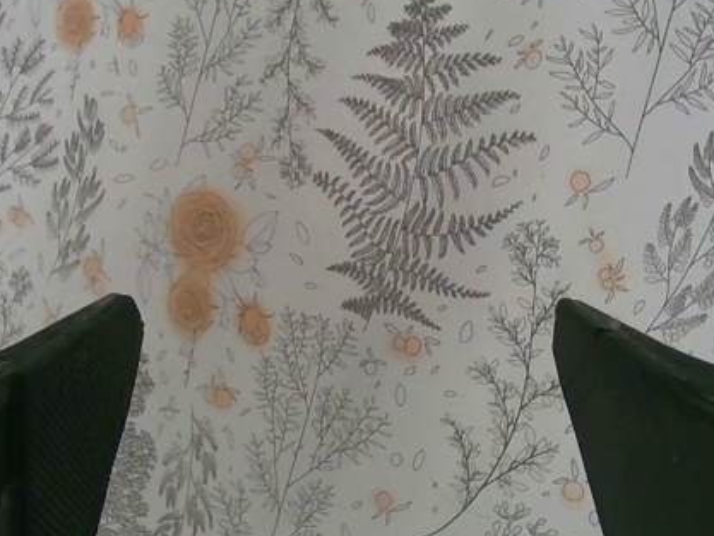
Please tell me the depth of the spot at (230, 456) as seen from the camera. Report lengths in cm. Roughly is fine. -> Estimated at 36 centimetres.
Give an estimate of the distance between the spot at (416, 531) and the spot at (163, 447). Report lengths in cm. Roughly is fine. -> Roughly 15 centimetres.
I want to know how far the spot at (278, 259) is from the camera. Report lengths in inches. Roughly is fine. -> The spot at (278, 259) sits about 13 inches away.
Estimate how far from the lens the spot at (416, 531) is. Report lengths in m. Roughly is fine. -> That's 0.33 metres.
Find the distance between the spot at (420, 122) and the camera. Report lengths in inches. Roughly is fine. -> The spot at (420, 122) sits about 12 inches away.
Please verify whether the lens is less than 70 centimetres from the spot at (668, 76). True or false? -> True
